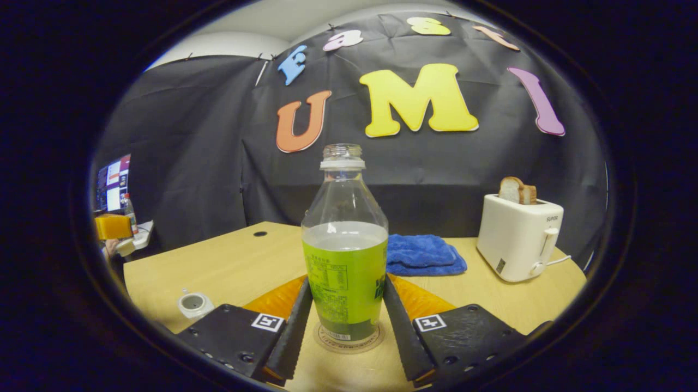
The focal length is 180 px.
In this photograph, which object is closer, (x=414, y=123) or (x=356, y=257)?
(x=356, y=257)

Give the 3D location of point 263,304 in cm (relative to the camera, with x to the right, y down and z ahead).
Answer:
(-5.4, 7.4, 8.0)

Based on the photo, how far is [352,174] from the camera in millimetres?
115

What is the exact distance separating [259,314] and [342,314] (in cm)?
6.6

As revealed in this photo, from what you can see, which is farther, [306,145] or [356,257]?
[306,145]

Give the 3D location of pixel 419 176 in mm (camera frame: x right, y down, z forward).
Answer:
(198, -76, 472)

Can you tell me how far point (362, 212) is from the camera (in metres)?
0.109

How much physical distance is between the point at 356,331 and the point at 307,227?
0.114 meters

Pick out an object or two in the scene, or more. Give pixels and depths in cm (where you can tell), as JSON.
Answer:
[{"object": "towel", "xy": [423, 255], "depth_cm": 32.3}, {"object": "toaster", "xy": [518, 237]}, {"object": "desk", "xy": [240, 261], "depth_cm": 38.2}, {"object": "water bottle", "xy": [344, 240]}]

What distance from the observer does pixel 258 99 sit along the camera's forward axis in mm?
929

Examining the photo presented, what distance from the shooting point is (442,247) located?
34.5 cm

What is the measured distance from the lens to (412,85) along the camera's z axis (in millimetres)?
438

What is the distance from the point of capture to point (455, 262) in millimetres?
291

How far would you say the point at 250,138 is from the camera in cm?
93.6

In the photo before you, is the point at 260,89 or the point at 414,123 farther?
the point at 260,89

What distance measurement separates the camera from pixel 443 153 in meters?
0.429

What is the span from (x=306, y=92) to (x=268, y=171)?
0.517m

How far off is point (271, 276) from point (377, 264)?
0.319 meters
